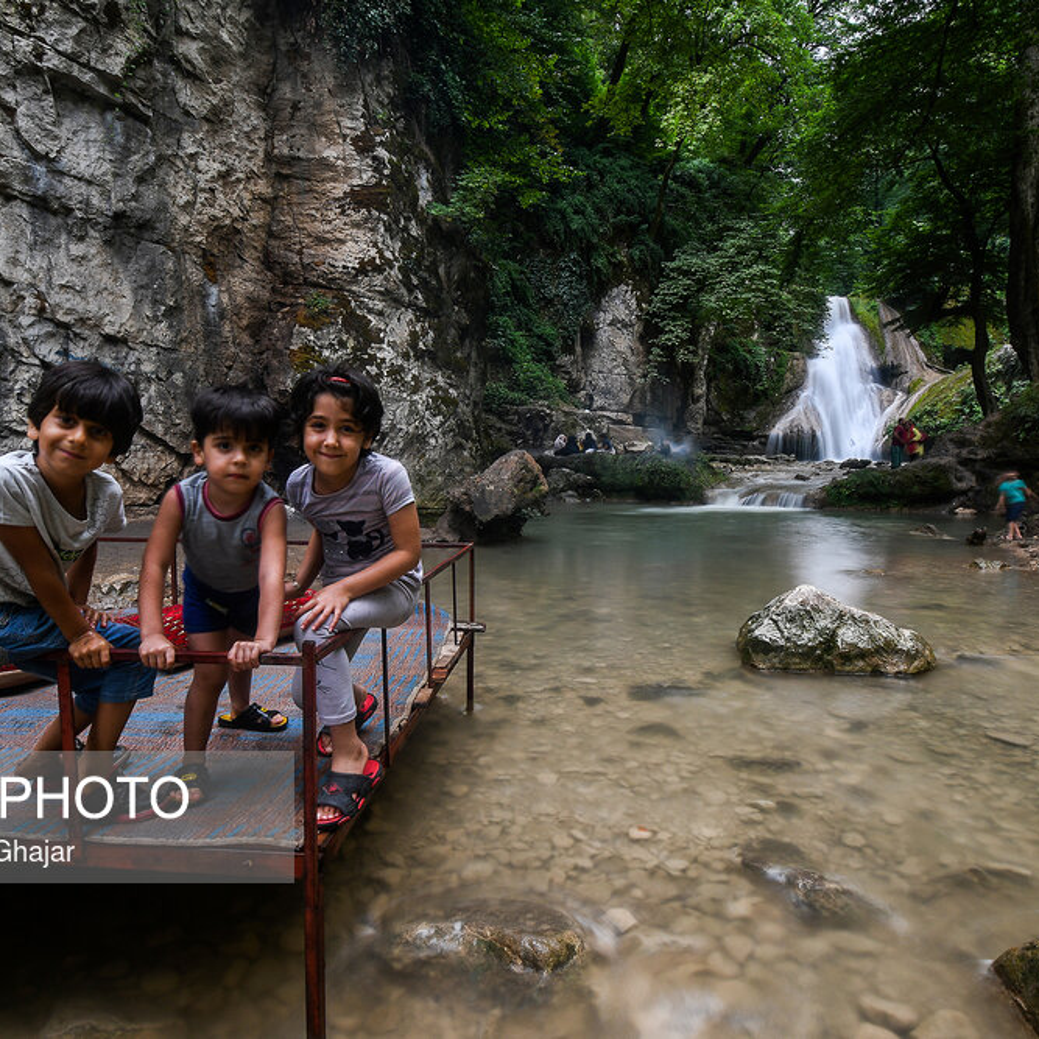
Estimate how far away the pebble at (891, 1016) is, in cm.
189.4
